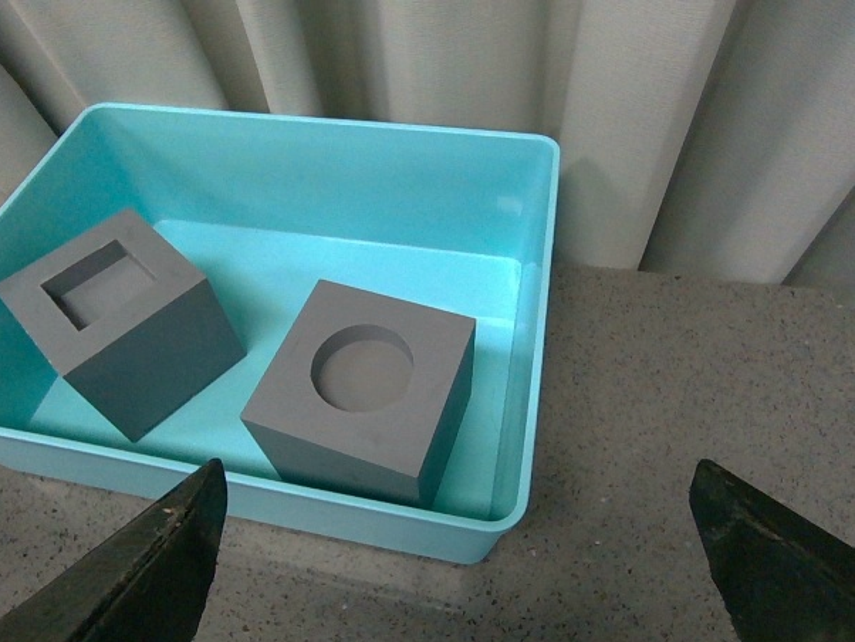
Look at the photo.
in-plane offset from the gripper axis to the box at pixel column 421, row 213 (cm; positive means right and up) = (0.5, -5.0)
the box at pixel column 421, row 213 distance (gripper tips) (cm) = 32.5
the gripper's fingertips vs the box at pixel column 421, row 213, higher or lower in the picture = lower
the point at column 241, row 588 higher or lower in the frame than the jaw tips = lower
